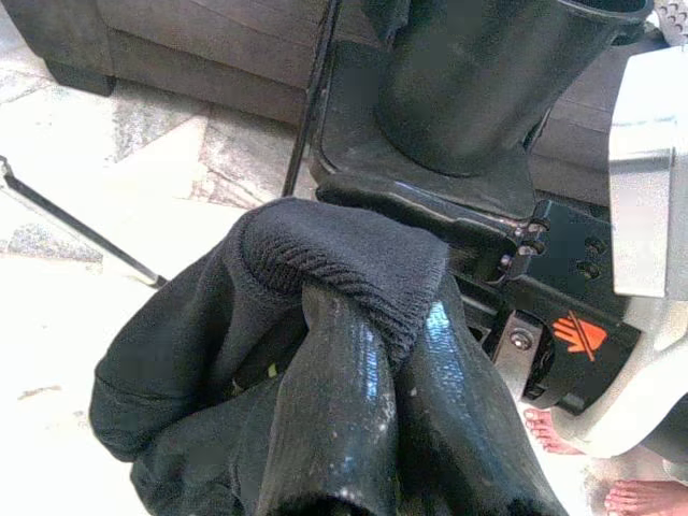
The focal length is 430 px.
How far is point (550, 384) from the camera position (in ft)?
0.399

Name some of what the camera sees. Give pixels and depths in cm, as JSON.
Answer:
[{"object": "cloth", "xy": [321, 253], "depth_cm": 7.9}]

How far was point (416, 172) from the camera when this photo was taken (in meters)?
0.640

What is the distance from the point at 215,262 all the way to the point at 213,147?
3.272 feet

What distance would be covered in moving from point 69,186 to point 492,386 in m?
1.027

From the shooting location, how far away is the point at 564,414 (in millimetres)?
129

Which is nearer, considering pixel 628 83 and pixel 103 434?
pixel 628 83

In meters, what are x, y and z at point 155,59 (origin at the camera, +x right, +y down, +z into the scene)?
(-0.398, -0.423, 0.905)

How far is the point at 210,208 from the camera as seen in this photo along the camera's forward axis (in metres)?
0.951

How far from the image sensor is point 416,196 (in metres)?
0.141

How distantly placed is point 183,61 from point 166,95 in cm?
20.2

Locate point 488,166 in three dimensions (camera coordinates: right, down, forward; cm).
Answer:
(22.4, -14.5, 66.5)

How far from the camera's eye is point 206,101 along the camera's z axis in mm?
1097

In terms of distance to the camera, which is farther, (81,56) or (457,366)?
(81,56)

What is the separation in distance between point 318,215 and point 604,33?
0.533m

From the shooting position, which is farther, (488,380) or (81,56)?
(81,56)

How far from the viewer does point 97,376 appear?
152mm

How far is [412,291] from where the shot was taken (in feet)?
0.235
